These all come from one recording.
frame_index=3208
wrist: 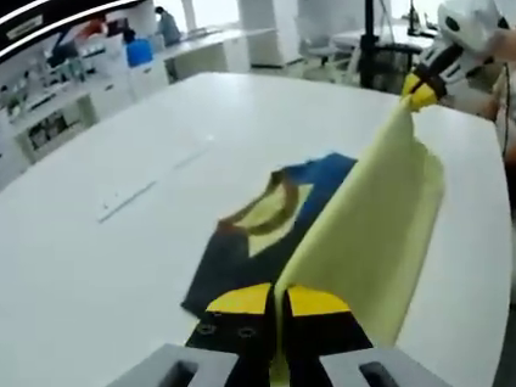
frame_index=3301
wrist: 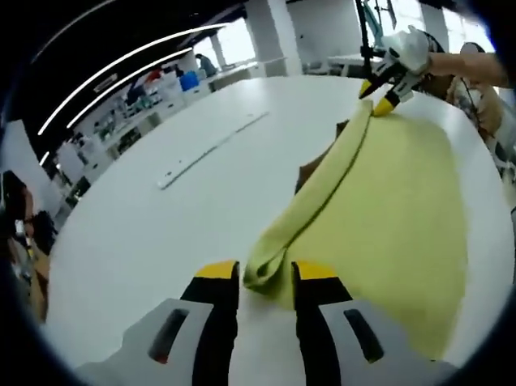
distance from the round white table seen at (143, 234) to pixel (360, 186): 28cm
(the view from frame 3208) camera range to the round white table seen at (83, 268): 31cm
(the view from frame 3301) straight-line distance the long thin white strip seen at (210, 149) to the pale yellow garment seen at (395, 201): 30cm
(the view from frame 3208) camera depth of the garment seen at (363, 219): 16cm
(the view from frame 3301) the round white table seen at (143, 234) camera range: 20cm
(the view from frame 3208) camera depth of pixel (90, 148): 65cm
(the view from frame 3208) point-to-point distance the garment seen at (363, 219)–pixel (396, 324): 13cm
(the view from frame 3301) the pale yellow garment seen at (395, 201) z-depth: 13cm
